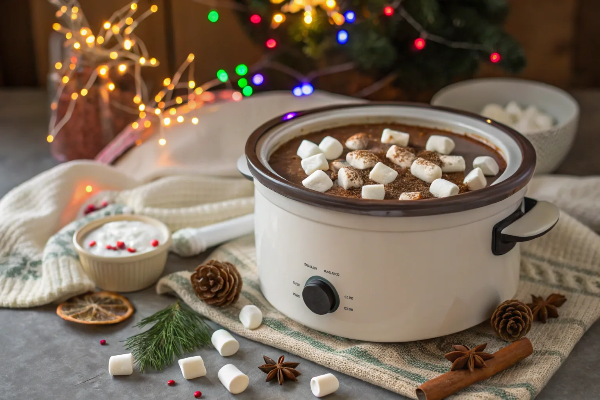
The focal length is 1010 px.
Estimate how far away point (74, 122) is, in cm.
127.9
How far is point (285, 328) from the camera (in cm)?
97.1
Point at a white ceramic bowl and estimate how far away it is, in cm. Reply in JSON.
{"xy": [525, 97], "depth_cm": 133.6}
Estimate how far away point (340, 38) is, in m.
1.276
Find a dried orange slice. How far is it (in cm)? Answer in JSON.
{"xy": [96, 308], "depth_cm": 100.7}
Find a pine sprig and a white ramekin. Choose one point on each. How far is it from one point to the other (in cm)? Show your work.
Pine sprig: pixel (168, 336), depth ≈ 95.9 cm
White ramekin: pixel (124, 265), depth ≈ 101.8 cm
Difference across the image ≈ 8.3 cm
Depth difference = 101.8 - 95.9 = 5.9 cm
Straight-line distance = sqrt(difference across the image^2 + depth difference^2) = sqrt(8.3^2 + 5.9^2) = 10.2 cm
